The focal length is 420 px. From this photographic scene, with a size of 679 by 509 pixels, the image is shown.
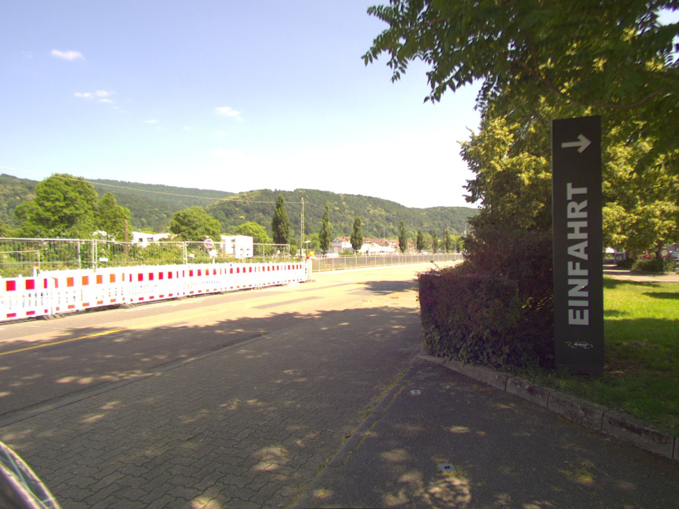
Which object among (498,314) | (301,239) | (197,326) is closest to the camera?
(498,314)

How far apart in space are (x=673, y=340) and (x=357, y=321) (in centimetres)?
560

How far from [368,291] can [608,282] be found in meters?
13.3

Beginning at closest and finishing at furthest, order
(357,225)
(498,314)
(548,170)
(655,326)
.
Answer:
(498,314)
(655,326)
(548,170)
(357,225)

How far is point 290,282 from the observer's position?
21.3 meters

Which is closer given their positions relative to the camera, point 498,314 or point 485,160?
point 498,314

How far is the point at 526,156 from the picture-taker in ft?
48.0

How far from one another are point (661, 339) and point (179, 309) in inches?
443

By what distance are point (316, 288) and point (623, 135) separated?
53.0 ft

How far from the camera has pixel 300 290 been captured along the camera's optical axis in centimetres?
1800

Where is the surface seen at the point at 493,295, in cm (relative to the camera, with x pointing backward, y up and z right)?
(-460, -44, 169)

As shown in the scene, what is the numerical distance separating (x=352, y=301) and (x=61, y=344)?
8696mm

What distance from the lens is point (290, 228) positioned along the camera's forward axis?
112ft

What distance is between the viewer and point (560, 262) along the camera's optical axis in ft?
16.2

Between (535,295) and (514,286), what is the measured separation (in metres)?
0.62

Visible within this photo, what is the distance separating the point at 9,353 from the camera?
7.02 metres

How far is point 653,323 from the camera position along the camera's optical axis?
24.8 feet

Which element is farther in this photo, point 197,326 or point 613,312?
point 197,326

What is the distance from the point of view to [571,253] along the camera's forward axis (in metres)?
4.74

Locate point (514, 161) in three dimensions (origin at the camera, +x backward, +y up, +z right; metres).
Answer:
(-14.99, 3.21, 6.27)

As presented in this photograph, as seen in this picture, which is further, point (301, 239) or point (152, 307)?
point (301, 239)

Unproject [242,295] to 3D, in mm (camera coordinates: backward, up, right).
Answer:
(-16426, -1517, -3745)

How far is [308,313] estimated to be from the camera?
38.1ft
